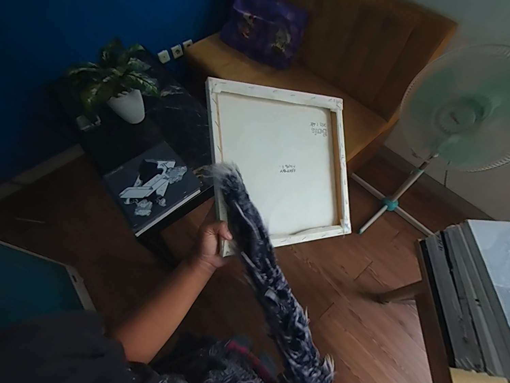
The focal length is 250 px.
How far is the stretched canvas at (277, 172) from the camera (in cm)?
48.7
